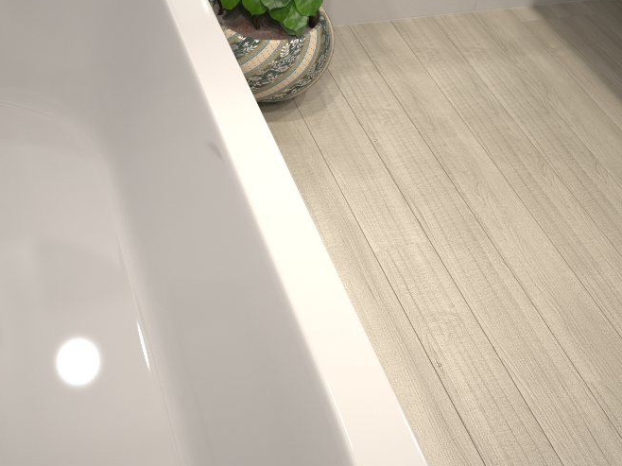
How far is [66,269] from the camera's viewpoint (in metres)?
1.91

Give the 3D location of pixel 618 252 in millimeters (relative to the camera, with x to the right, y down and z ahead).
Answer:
(807, 50, 2233)

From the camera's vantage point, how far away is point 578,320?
2058 millimetres

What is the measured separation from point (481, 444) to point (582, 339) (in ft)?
1.34

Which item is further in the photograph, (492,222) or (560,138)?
(560,138)

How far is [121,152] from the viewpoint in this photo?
6.81ft

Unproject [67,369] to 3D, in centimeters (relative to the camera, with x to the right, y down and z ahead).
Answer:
(-50, 28, 174)

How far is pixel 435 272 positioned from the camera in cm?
210

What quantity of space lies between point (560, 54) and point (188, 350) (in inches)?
72.3

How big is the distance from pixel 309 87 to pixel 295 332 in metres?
1.39

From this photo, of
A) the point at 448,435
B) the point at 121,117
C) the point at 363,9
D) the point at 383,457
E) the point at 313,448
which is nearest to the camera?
the point at 383,457

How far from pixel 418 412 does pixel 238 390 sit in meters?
0.60

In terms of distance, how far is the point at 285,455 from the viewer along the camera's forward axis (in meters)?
1.18

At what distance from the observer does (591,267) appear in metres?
2.18

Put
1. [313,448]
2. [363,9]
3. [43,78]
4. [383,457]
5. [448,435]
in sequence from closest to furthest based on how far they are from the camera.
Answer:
[383,457], [313,448], [448,435], [43,78], [363,9]

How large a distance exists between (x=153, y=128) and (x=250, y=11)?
62 centimetres

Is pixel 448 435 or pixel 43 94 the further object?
pixel 43 94

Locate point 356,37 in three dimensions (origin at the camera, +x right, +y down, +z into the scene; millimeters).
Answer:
(155, -657, 2774)

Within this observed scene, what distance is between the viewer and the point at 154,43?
1.68 meters

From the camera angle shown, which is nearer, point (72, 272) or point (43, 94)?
point (72, 272)

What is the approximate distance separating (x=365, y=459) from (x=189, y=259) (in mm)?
687

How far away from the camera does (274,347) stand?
119 centimetres

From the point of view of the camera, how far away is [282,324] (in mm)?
1153
